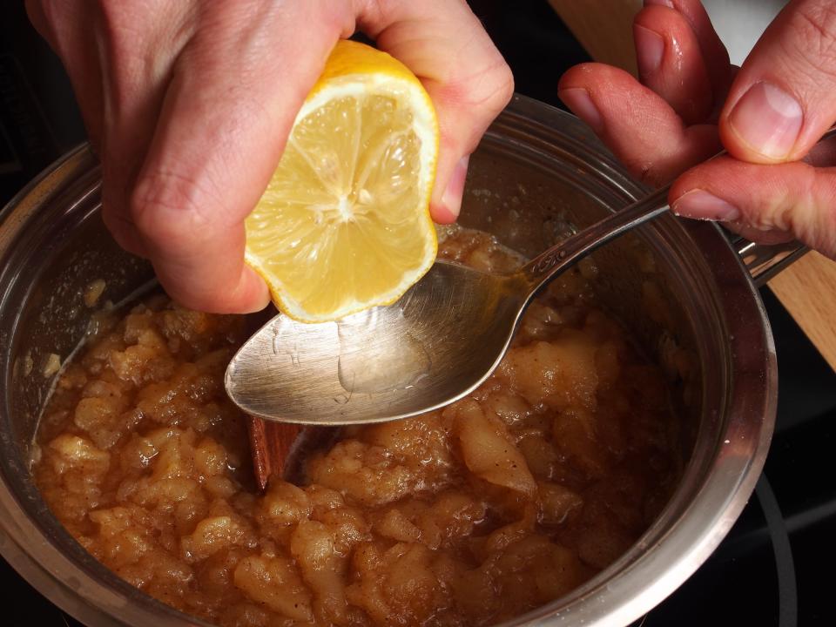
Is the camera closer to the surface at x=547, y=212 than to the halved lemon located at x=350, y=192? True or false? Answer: False.
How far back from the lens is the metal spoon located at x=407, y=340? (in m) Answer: 0.333 metres.
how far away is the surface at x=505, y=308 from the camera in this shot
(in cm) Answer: 32.9 centimetres.
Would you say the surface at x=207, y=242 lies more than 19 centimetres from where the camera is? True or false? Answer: True.
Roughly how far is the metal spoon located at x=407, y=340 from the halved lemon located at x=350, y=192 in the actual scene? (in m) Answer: 0.053 metres.
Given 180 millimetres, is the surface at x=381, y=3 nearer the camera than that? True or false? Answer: False.
